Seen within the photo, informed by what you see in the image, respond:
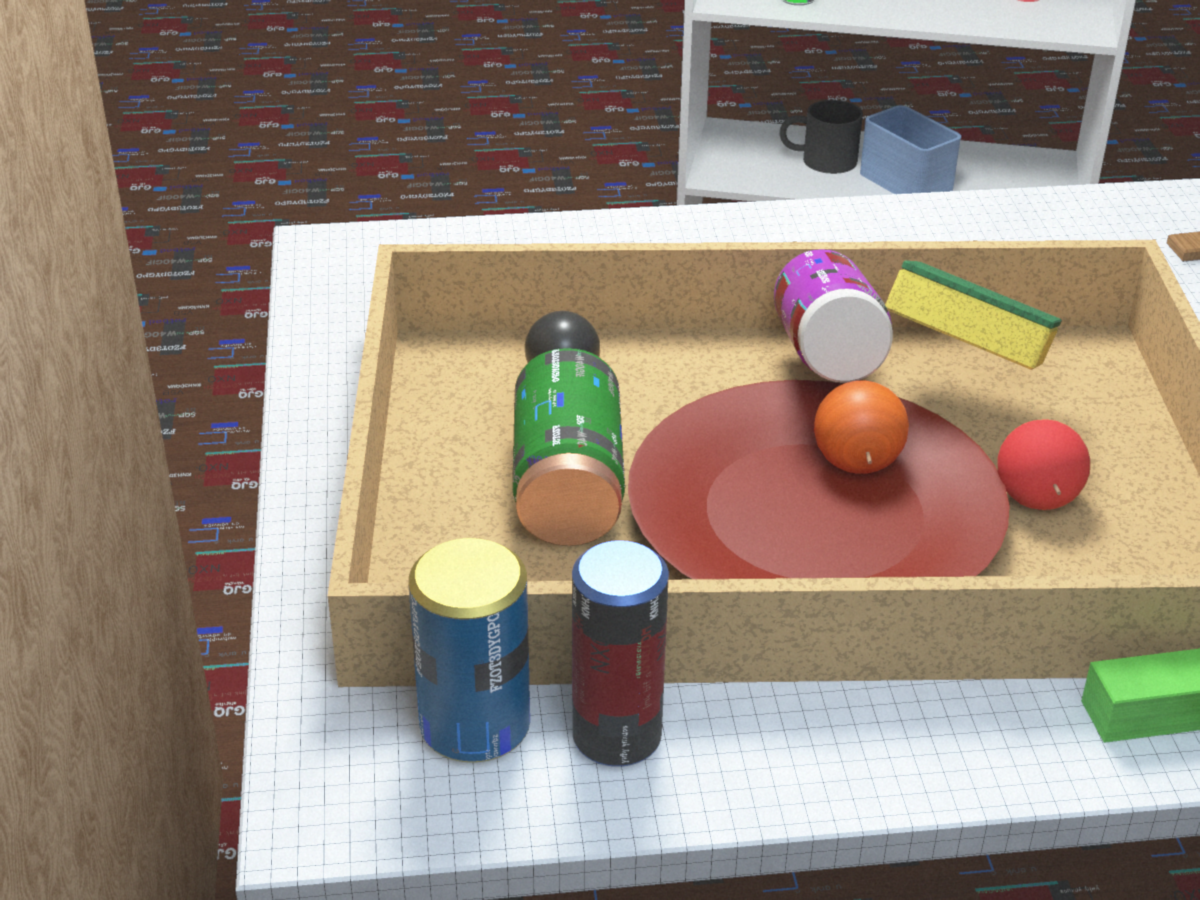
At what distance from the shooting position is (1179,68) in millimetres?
3379

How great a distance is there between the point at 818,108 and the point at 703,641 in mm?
1571

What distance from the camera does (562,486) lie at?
1142 mm

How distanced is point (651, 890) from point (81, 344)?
0.866 m

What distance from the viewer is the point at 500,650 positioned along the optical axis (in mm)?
977

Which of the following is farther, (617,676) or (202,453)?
(202,453)

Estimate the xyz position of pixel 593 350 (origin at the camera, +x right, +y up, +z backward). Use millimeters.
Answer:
(-5, 73, -1299)

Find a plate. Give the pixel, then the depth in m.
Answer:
(804, 510), 1.205 m

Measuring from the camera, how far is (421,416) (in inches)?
50.94

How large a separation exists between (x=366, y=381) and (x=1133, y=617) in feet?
1.716

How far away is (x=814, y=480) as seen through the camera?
4.039ft

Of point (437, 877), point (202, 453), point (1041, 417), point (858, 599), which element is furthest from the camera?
point (202, 453)

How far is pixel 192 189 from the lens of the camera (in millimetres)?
2973

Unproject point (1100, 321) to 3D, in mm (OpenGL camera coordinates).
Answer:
(397, 102, -1396)

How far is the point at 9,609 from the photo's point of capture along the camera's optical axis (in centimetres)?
101.6

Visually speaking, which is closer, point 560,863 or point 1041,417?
point 560,863

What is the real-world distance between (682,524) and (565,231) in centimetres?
41.7

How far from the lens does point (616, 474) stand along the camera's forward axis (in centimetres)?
115.8
